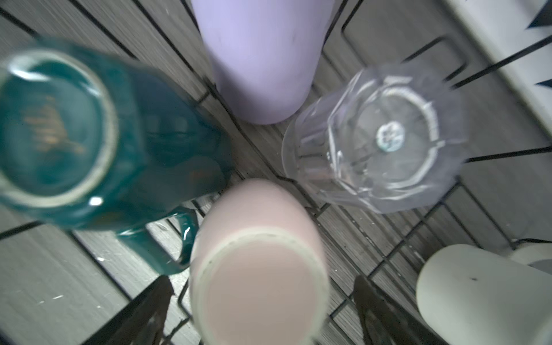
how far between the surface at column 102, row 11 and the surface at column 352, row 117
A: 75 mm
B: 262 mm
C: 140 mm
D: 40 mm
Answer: B
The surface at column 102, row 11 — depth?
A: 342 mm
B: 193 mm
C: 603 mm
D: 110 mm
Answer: B
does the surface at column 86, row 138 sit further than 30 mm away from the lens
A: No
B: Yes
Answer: B
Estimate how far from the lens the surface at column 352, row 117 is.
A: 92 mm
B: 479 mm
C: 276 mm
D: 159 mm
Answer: A
